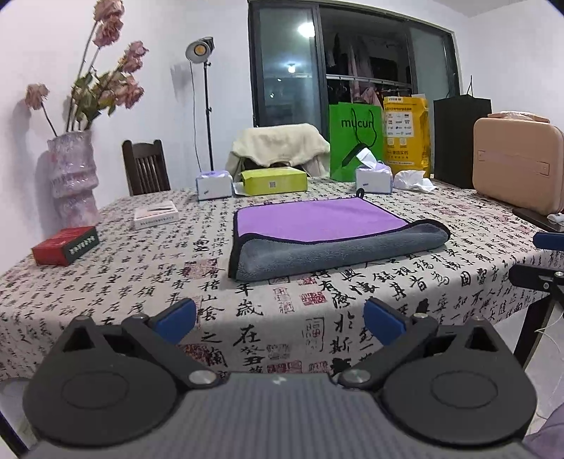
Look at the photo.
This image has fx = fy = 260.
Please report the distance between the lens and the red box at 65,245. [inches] About 12.8 in.
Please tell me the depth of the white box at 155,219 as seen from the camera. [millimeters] About 496 mm.
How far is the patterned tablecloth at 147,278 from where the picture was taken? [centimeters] About 29.1 cm.
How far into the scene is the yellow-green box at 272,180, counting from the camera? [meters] About 0.704 m.
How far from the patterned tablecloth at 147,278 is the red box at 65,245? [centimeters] About 19.7 cm.
